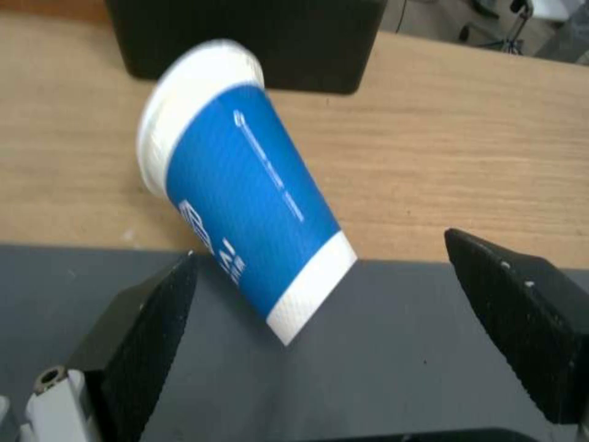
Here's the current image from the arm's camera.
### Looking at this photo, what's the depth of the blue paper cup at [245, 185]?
15.7 centimetres, roughly.

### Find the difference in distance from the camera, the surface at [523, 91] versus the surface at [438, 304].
15.8 centimetres farther.

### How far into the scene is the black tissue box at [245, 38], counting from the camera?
Estimated at 25.6 centimetres.

